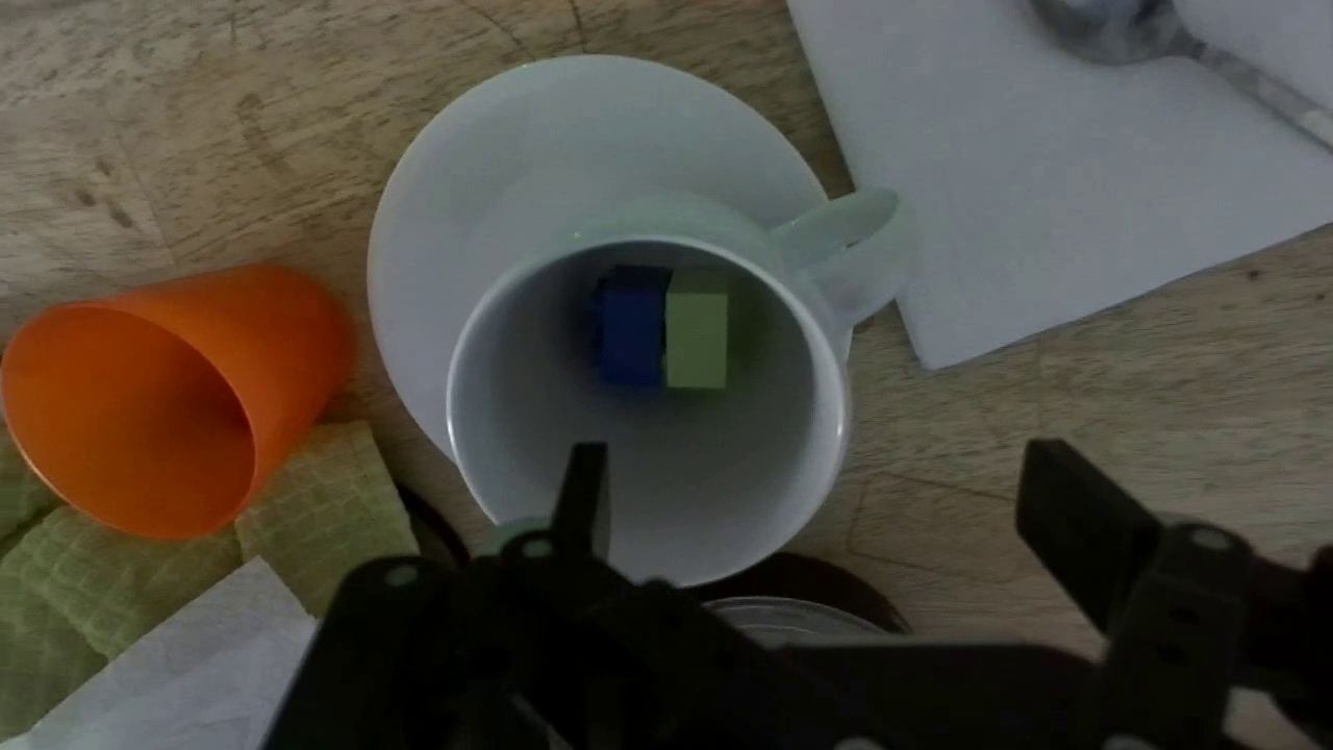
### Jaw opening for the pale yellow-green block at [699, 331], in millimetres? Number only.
19

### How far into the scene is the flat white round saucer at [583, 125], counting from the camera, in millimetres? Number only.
247

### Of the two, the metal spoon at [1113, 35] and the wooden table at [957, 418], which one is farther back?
wooden table

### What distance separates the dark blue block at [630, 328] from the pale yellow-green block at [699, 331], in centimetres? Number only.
2.2

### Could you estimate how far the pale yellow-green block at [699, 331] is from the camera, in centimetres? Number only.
23.7

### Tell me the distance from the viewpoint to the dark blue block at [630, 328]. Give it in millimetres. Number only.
239

